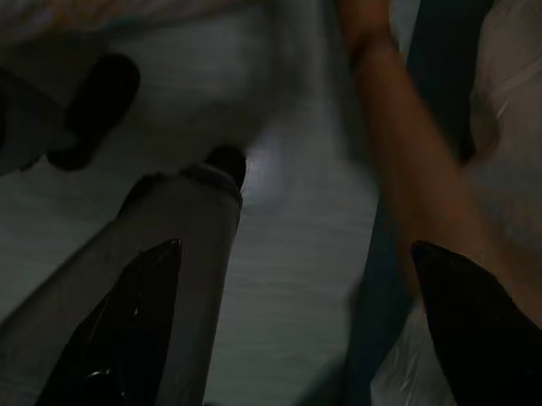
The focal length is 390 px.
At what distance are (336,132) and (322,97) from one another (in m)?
0.058

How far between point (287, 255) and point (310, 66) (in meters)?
0.304

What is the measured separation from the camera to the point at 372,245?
656 millimetres

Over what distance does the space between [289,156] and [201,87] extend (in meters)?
0.173

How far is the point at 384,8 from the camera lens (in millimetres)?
342

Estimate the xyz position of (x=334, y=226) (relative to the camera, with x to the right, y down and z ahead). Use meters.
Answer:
(0.105, 0.039, 0.645)

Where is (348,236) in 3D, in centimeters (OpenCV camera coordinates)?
(12.8, 5.5, 65.0)

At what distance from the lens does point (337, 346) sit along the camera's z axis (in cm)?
73.1

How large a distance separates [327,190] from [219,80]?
24.2cm

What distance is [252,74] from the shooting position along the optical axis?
0.590 meters

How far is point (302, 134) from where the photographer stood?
61.1 cm

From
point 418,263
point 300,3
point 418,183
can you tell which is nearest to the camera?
point 418,263

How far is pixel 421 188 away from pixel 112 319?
0.824ft

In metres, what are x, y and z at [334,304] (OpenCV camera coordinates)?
(0.112, 0.179, 0.691)

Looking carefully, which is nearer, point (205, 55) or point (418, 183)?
point (418, 183)

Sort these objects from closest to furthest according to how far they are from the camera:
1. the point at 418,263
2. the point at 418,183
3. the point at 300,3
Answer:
1. the point at 418,263
2. the point at 418,183
3. the point at 300,3

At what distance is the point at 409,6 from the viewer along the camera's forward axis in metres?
0.565

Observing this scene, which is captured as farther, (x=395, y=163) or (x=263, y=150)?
(x=263, y=150)

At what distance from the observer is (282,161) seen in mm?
619

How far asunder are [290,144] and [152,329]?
0.544 metres

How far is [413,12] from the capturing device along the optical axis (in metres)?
0.571

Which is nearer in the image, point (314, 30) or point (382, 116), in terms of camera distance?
point (382, 116)

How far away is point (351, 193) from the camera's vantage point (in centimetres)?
62.9
